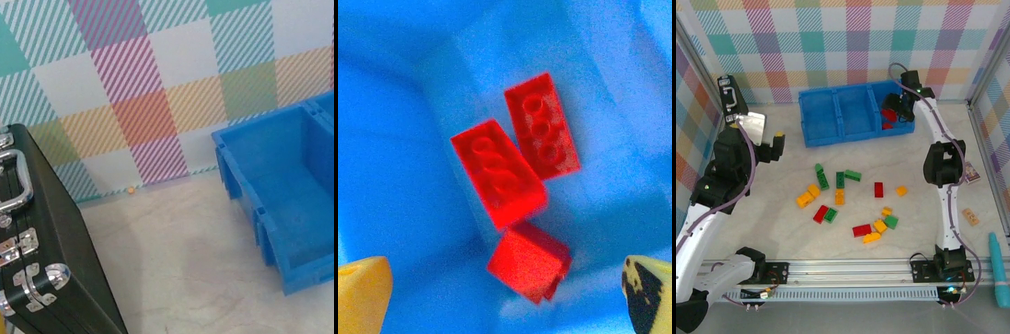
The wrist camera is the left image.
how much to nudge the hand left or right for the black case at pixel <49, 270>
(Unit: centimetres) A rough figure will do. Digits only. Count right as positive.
-11
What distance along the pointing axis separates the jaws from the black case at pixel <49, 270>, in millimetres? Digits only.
167
